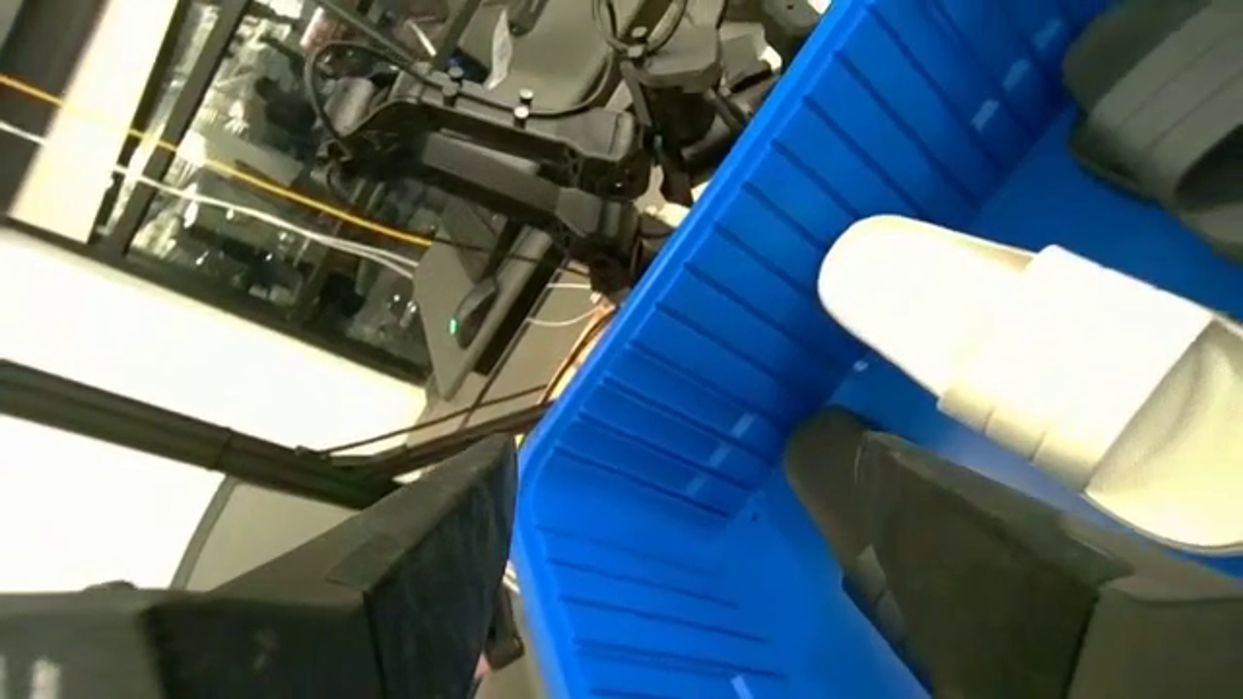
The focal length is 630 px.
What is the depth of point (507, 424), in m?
0.695
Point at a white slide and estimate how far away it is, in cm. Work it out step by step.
Position in the image: (1073, 360)
Edge pixels: (1012, 449), (1098, 267)
Apparent span = √((1098 - 1012)² + (449 - 267)²) = 201 px
Actual span ≈ 9.2 cm
Distance from the camera = focal length · actual span / apparent span = 630 · 9.2 / 201 = 28.8 cm
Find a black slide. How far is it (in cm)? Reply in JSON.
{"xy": [1154, 59], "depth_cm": 30.8}
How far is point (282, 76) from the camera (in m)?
2.895
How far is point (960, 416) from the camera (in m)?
0.312
